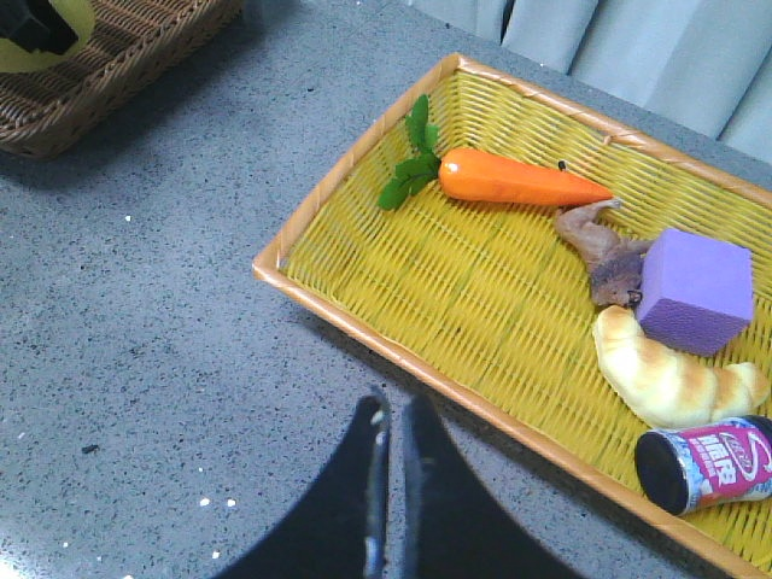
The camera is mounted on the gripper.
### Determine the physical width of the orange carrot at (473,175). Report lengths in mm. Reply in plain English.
The physical width of the orange carrot at (473,175) comes out to 31 millimeters.

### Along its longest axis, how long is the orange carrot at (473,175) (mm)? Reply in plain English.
The true length of the orange carrot at (473,175), not its pixel size, is 126 millimeters.

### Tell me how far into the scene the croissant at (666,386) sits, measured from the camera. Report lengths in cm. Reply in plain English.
The camera is separated from the croissant at (666,386) by 37.4 centimeters.

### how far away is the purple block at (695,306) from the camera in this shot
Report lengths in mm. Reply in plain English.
The purple block at (695,306) sits 388 millimeters from the camera.

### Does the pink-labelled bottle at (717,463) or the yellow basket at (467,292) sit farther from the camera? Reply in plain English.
Of the pink-labelled bottle at (717,463) and the yellow basket at (467,292), the one farther from the camera is the yellow basket.

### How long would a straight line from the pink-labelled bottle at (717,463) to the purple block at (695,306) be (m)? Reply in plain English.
The segment joining the pink-labelled bottle at (717,463) and the purple block at (695,306) has a length of 0.102 meters.

